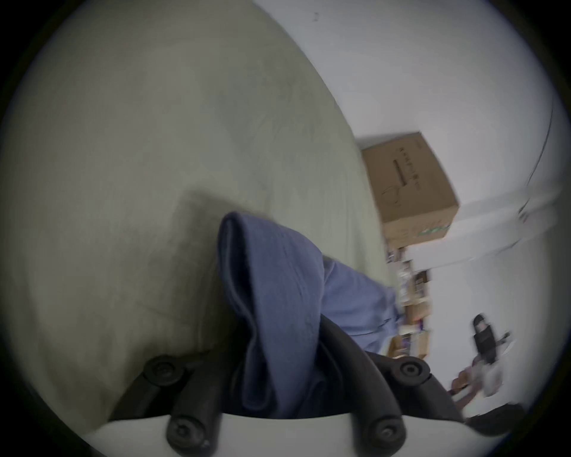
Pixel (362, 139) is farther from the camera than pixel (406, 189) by 20 cm.
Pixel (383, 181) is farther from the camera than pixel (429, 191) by 21 cm.
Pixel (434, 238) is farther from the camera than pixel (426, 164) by 19 cm.
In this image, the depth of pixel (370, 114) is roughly 79 cm.
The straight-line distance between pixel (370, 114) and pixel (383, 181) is 42 cm.
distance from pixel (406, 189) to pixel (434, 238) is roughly 52 cm
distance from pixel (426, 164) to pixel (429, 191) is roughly 20 cm
